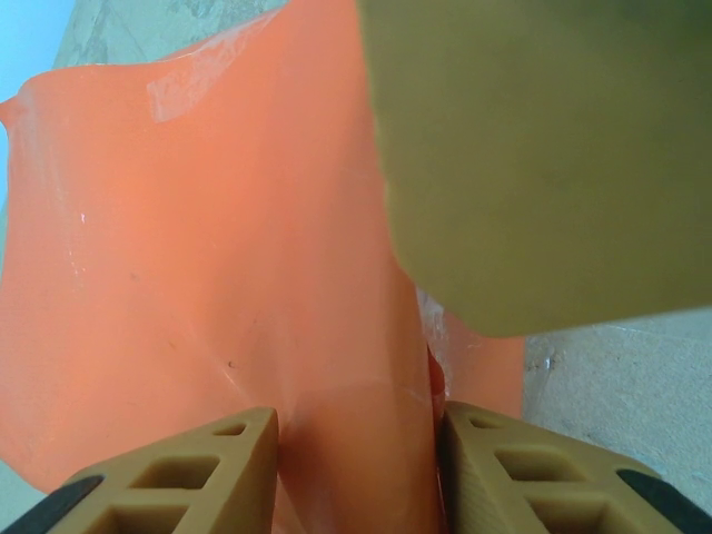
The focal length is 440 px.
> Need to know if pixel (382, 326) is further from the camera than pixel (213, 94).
no
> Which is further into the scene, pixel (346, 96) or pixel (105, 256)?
Pixel (105, 256) is the farther one.
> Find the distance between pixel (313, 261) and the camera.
Pixel (313, 261) sits about 8.9 cm away.
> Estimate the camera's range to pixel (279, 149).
I'd say 10.4 cm.
